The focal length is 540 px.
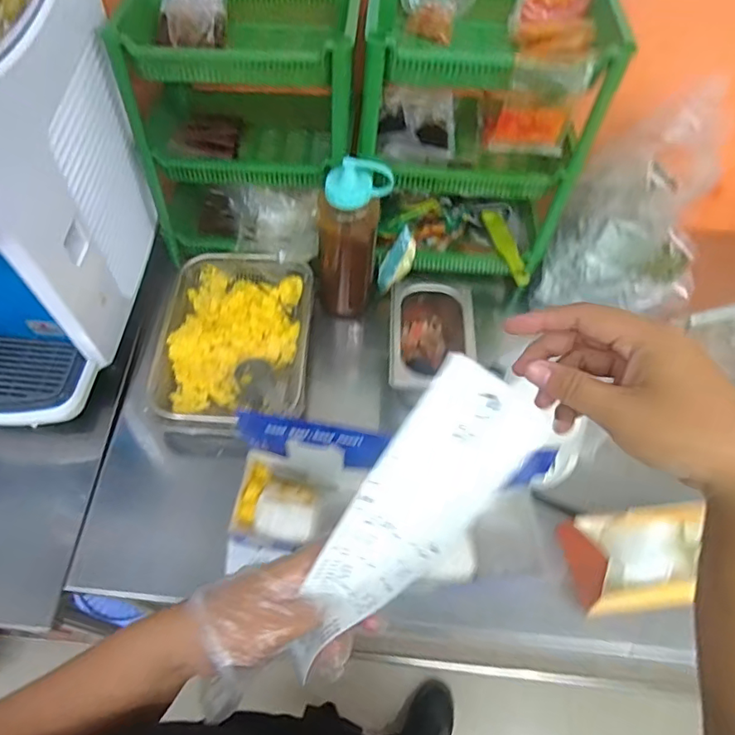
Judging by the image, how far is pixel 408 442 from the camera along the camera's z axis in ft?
1.171

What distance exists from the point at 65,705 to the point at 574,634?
55.8 cm

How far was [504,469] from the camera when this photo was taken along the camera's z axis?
35.9 centimetres

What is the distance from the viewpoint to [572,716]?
1.339 meters

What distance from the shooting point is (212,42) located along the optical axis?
72.6 centimetres

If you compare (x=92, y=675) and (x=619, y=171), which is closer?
(x=92, y=675)

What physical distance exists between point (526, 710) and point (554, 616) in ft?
3.344

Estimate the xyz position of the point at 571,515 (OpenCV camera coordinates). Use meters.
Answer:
(0.241, 0.182, 0.652)

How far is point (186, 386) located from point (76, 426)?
0.583 ft

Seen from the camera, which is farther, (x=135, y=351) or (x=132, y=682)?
(x=135, y=351)

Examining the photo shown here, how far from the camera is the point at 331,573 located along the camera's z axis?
0.366 metres

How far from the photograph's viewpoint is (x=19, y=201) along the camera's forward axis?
1.713ft

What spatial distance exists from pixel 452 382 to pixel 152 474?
32.05 inches

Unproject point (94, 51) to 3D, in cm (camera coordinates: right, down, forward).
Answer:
(-32.3, -36.4, 64.4)

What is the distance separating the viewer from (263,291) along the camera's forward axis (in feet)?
2.709

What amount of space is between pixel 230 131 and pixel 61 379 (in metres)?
0.434

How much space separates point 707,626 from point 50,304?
67.2 centimetres

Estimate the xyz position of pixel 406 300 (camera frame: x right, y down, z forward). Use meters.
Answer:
(0.052, -0.092, 0.811)

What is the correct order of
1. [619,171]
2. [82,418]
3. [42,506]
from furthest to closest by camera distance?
[42,506] > [619,171] > [82,418]

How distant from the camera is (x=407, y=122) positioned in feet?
2.723

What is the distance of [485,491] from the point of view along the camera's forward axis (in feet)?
1.188

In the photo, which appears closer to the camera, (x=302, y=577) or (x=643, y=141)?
(x=302, y=577)

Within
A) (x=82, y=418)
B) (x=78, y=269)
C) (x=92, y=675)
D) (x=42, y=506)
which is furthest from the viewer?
(x=42, y=506)
